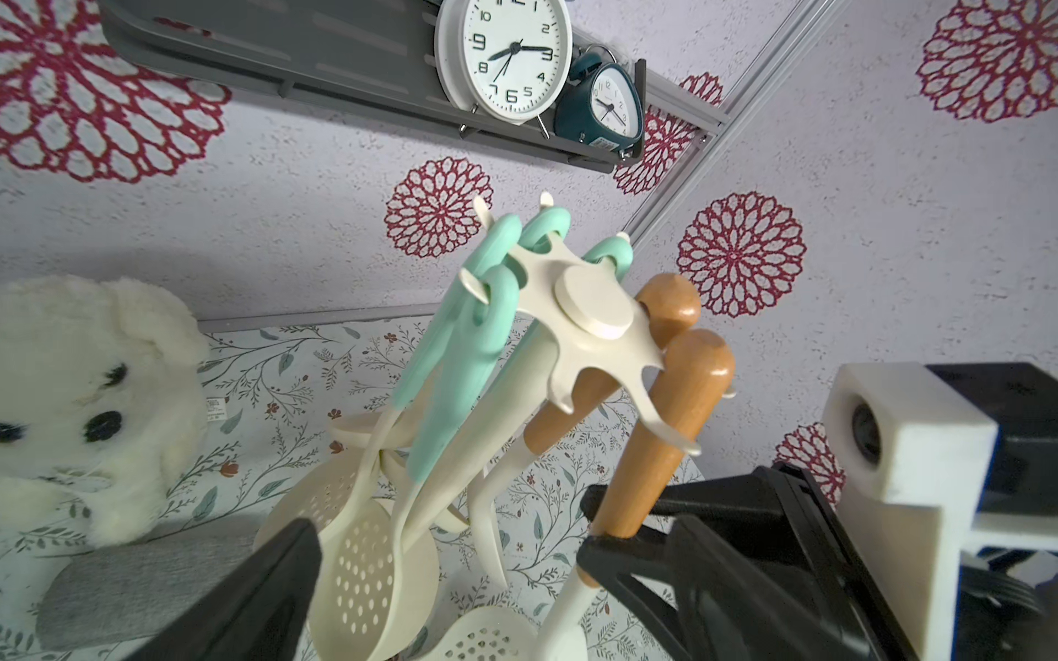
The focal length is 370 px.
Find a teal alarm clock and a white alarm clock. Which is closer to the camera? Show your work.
Teal alarm clock: pixel (600, 108), depth ≈ 39.5 cm
White alarm clock: pixel (501, 42), depth ≈ 29.1 cm
Depths: 29.1 < 39.5
Answer: white alarm clock
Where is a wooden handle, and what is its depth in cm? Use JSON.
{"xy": [670, 299], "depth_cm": 13.0}
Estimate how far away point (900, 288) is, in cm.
51.0
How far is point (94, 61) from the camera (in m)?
0.277
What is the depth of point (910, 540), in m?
0.115
